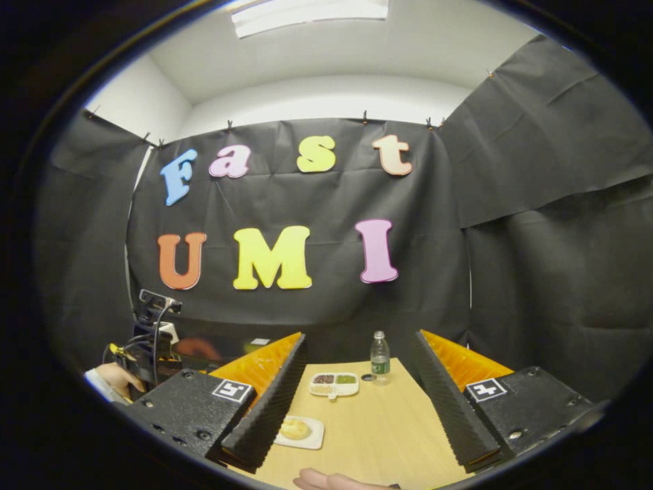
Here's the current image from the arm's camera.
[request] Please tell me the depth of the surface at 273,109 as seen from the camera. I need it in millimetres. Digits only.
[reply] 1131
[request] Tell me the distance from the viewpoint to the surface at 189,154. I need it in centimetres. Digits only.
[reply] 103.3
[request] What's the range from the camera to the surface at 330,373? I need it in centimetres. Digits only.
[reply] 66.3
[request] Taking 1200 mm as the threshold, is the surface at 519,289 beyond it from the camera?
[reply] No
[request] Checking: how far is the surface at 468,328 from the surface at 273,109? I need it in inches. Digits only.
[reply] 71.0
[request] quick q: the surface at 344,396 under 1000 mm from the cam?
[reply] Yes
